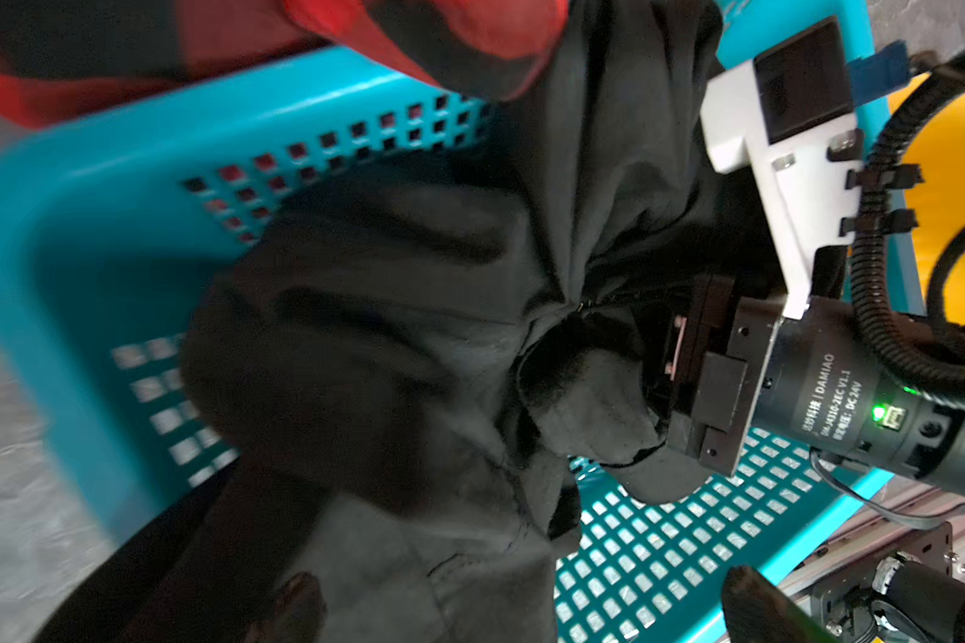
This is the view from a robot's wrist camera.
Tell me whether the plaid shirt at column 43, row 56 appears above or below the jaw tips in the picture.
above
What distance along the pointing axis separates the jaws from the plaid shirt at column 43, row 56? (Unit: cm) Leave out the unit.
6.2
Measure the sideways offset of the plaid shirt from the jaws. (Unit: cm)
12.1 left
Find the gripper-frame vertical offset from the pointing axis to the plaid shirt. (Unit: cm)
10.4 up
